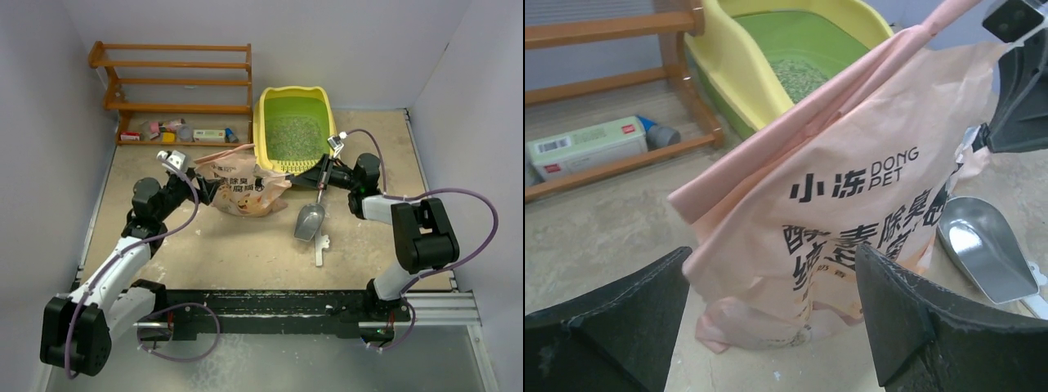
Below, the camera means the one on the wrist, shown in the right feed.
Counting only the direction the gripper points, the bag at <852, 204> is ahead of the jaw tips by 1.4 centimetres.
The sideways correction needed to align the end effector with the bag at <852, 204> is 3.6 centimetres right.
